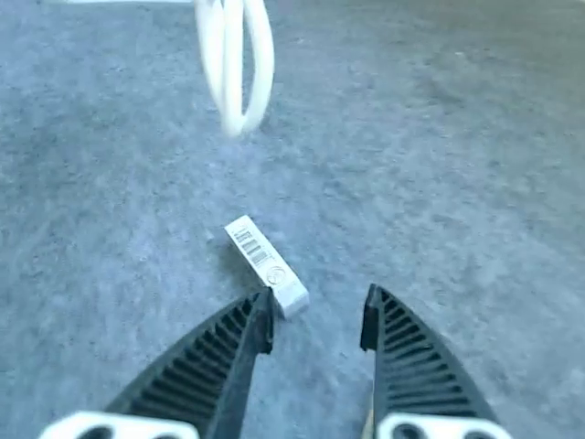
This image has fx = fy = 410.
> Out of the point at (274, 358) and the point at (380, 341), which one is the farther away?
Given the point at (274, 358) and the point at (380, 341), the farther one from the lens is the point at (274, 358).
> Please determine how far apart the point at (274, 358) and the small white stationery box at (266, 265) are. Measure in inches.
The straight-line distance between the point at (274, 358) and the small white stationery box at (266, 265) is 1.8 inches.
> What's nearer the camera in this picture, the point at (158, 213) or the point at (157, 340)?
Out of the point at (158, 213) and the point at (157, 340), closest to the camera is the point at (157, 340).
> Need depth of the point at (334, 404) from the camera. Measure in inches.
In this image, the depth of the point at (334, 404) is roughly 7.6 inches.
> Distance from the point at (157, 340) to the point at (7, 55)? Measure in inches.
The Euclidean distance from the point at (7, 55) to the point at (157, 340) measures 12.4 inches.
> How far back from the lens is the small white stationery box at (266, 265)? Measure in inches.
The estimated depth of the small white stationery box at (266, 265) from the camera is 8.4 inches.
